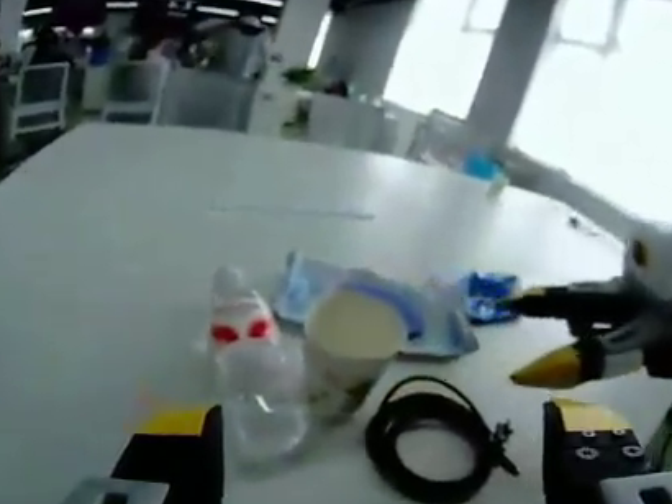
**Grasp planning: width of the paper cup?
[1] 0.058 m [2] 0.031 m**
[1] 0.058 m

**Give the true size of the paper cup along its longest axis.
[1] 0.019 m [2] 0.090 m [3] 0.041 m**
[2] 0.090 m

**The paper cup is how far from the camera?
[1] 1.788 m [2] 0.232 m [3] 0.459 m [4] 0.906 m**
[2] 0.232 m

